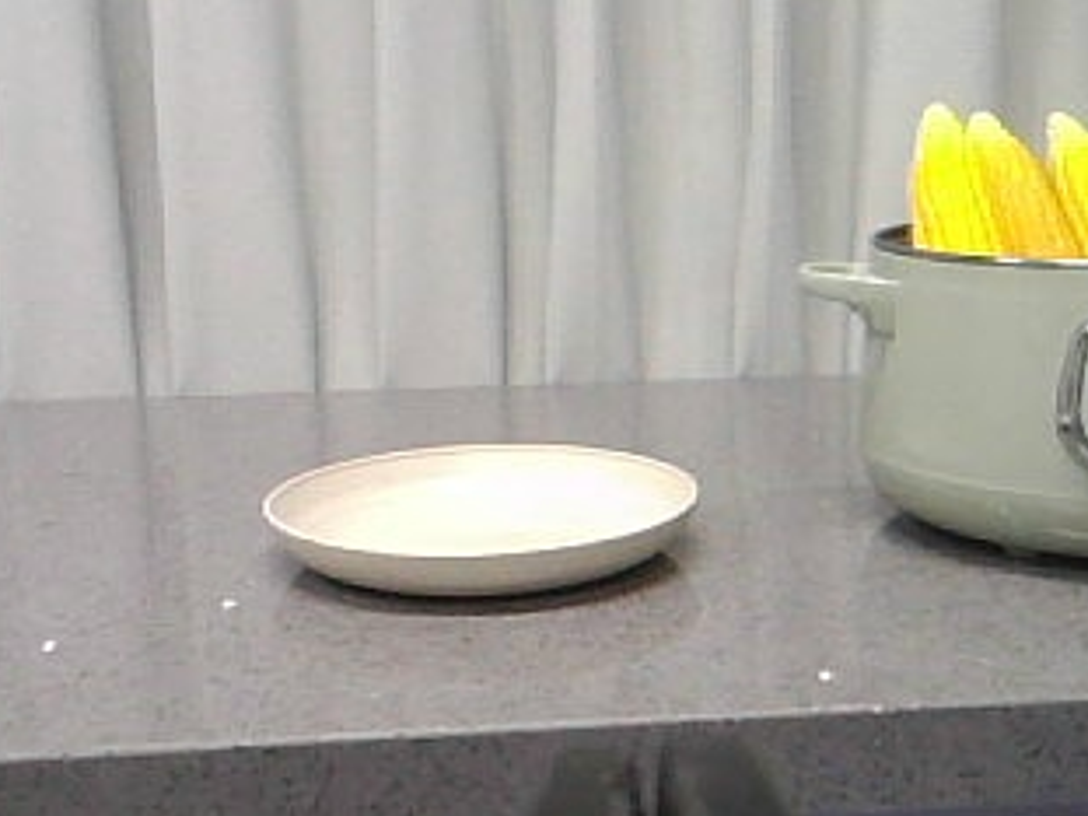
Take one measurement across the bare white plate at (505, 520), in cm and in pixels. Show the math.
Real size ~ 18.8 cm
Edges: (267, 520), (683, 520)
Size in pixels = 683 - 267 = 416 px
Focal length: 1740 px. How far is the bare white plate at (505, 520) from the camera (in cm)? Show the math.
Depth = focal length * real size / size in pixels = 1740 * 18.8 / 416 = 78.6 cm
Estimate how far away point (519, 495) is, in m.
0.869
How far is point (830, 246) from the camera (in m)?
1.249
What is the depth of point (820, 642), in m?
0.678
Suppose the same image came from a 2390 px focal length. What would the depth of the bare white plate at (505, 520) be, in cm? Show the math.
Depth = focal length * real size / size in pixels = 2390 * 18.8 / 416 = 108.0 cm
